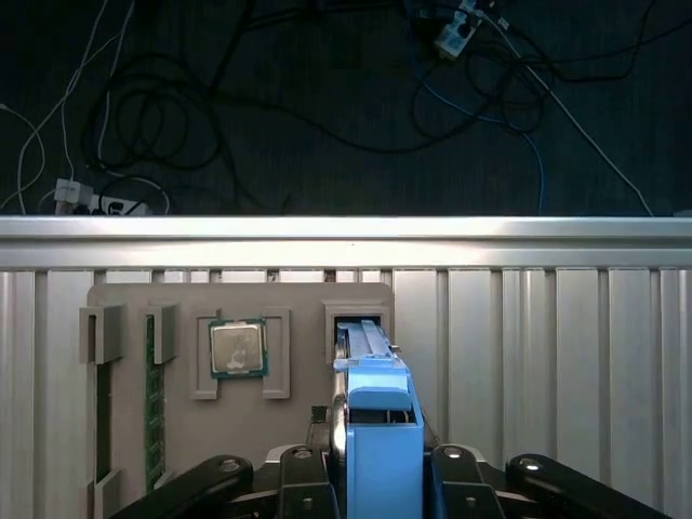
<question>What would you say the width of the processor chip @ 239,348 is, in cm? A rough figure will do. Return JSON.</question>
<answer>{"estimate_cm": 3}</answer>
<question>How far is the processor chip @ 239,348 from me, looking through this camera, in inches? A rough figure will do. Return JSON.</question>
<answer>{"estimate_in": 11}</answer>
